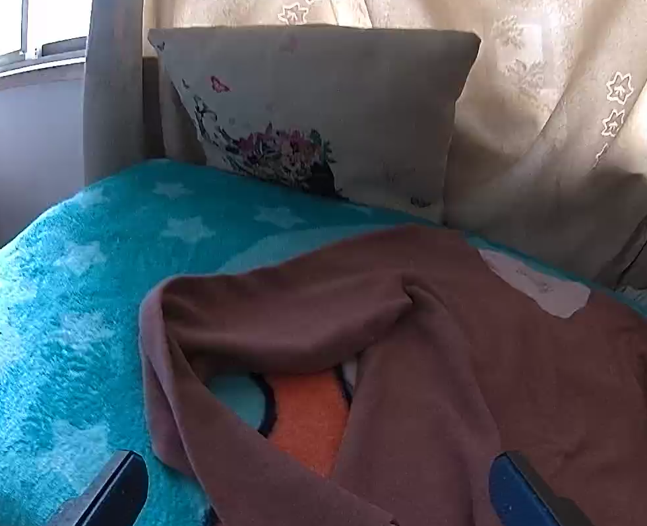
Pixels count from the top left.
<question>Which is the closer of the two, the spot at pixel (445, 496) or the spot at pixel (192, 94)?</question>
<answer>the spot at pixel (445, 496)</answer>
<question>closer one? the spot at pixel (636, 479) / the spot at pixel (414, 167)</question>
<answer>the spot at pixel (636, 479)</answer>
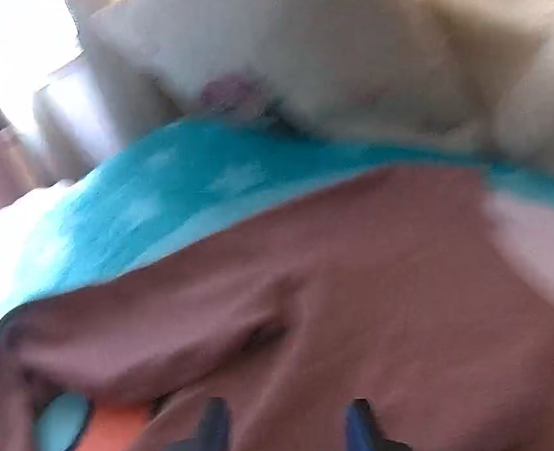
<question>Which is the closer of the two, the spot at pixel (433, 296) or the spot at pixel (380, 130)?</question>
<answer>the spot at pixel (433, 296)</answer>
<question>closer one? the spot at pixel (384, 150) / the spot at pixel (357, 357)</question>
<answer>the spot at pixel (357, 357)</answer>
